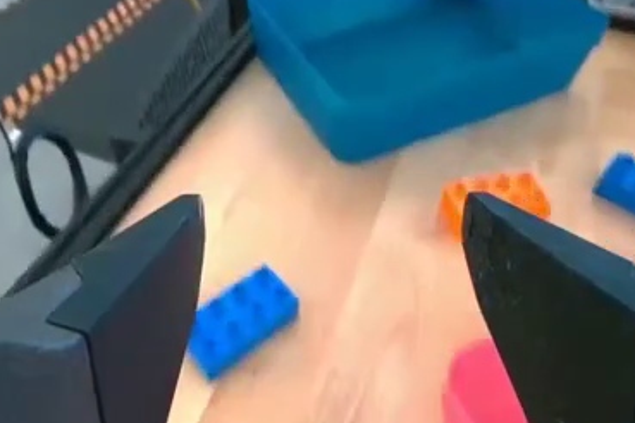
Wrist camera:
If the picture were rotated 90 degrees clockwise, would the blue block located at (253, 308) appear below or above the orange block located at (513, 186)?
Above

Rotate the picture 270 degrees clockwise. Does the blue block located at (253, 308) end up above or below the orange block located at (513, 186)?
Below

